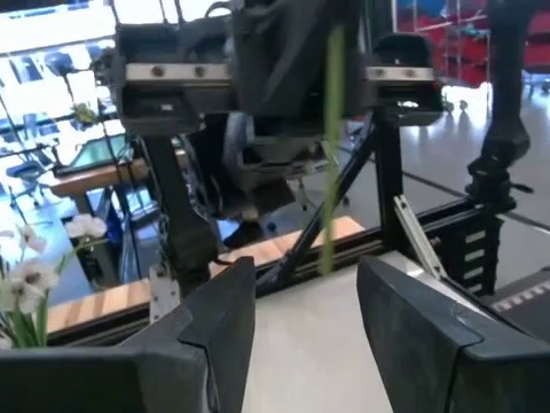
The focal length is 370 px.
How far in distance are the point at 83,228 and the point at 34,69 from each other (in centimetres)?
375.8

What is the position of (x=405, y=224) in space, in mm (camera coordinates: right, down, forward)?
(225, 31, 643)

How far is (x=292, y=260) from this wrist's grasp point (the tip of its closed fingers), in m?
0.540

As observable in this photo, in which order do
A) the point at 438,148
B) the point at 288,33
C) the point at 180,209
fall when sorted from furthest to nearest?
the point at 438,148
the point at 180,209
the point at 288,33

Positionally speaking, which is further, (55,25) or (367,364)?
(55,25)

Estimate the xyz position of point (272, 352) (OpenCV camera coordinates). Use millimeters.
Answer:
(-4, 202, 510)

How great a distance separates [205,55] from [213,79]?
0.073ft

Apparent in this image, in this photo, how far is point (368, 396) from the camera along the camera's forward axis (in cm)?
42.4

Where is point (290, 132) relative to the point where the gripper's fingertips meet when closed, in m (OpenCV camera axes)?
(-0.001, -0.060, 0.092)

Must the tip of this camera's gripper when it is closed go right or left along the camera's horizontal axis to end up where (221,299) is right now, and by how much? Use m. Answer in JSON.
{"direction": "left", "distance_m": 0.020}

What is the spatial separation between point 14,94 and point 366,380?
4.115 meters

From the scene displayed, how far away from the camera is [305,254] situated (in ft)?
2.105

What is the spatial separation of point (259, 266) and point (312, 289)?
11.5 cm

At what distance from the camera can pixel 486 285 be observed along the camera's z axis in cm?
80.0

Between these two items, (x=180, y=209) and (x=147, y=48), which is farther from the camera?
(x=180, y=209)

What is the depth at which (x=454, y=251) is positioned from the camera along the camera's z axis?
734 millimetres

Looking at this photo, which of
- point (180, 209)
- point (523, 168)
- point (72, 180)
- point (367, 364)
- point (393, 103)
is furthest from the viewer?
point (523, 168)

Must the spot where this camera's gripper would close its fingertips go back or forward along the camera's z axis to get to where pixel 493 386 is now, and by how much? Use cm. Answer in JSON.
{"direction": "back", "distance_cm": 5.9}

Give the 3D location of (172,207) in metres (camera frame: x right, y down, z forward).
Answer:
(-0.146, 0.001, 0.529)

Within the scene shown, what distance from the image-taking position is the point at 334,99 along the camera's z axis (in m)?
0.178

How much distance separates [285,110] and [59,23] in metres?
4.215

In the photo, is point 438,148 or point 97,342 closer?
point 97,342

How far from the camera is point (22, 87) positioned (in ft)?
11.263

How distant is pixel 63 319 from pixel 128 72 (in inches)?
24.29

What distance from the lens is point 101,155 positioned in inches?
74.98

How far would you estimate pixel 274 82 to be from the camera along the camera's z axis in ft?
0.597

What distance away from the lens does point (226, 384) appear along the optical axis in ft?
0.233
